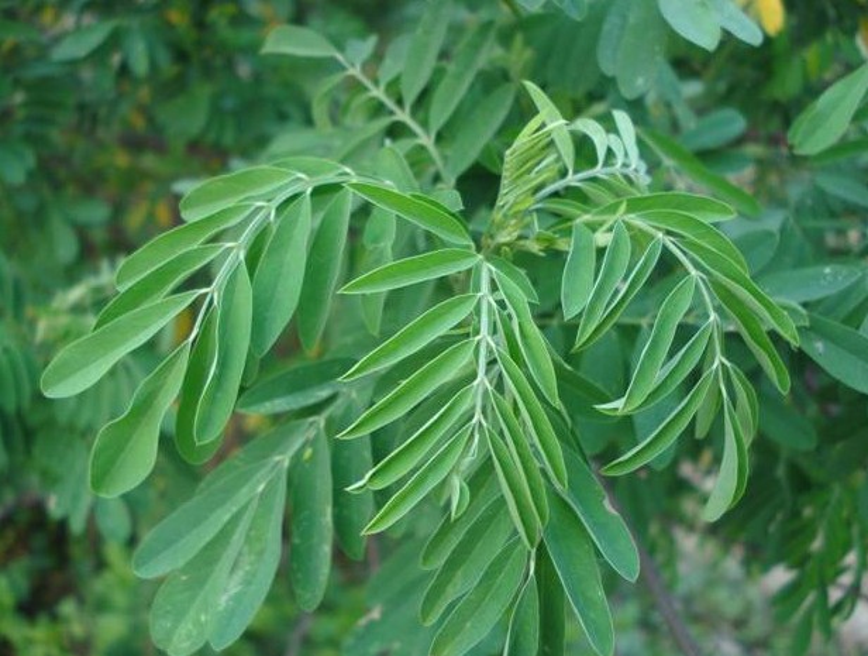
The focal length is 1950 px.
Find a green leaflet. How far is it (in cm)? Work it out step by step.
Pixel: (312, 522)
Endpoints: (307, 610), (320, 428)
Size in pixels = sqrt((320 - 307)^2 + (610 - 428)^2) = 182 px
Actual size ≈ 3.6 cm
Distance = focal length * actual size / size in pixels = 1950 * 3.6 / 182 = 38.6 cm
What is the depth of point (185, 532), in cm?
37.8
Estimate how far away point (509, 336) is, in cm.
33.5
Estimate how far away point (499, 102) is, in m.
0.439
